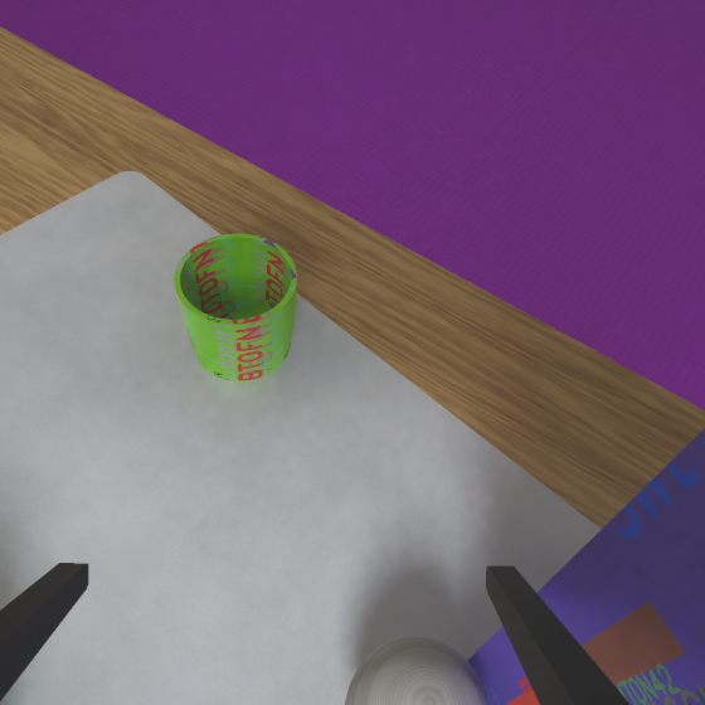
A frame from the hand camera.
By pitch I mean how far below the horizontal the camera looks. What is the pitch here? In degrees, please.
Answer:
54
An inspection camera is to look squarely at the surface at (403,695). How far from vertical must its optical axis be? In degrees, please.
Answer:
21
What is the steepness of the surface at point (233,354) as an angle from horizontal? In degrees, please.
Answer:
87
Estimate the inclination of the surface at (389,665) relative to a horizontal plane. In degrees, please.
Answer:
43
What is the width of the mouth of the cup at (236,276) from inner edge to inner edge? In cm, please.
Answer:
4
